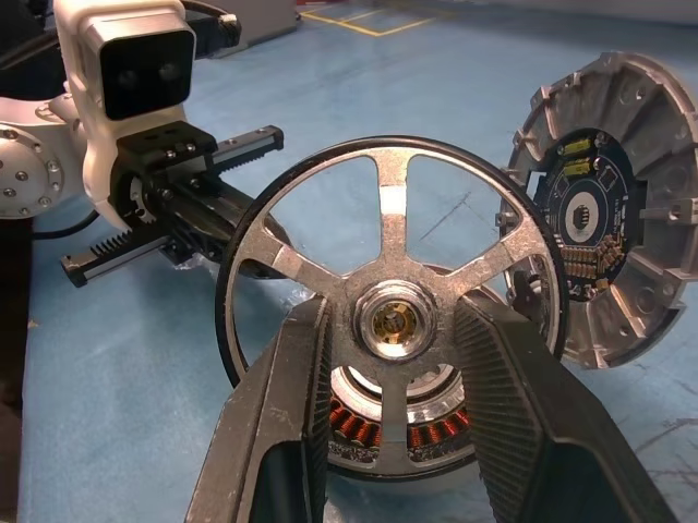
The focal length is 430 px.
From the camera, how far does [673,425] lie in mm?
151

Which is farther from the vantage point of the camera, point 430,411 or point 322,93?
point 322,93

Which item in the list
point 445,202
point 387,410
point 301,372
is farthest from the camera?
point 445,202

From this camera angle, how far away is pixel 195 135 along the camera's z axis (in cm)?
19.6

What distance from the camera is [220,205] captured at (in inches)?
6.97

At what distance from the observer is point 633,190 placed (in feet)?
0.40

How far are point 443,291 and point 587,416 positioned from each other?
0.129 feet

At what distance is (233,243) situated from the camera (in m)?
0.10

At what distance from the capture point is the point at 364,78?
0.54 metres

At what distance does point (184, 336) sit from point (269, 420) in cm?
18.4

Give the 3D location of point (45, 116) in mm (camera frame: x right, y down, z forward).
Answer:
(-157, -77, 222)

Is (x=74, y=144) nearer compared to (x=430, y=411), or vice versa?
(x=430, y=411)

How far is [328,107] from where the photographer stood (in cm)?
48.1

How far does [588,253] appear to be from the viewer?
140 mm

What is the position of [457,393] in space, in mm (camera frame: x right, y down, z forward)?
(30, 36, 116)

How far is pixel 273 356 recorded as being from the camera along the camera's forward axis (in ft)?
0.24

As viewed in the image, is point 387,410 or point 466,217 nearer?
point 387,410

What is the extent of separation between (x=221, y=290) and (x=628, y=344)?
0.383ft

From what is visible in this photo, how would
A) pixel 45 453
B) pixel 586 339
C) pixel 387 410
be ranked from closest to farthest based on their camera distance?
1. pixel 387 410
2. pixel 586 339
3. pixel 45 453

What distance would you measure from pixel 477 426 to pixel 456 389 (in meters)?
0.04

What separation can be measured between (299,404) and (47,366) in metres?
0.23

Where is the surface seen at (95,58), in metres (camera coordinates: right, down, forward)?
(-0.093, -0.076, 0.157)

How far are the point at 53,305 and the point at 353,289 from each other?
252 millimetres
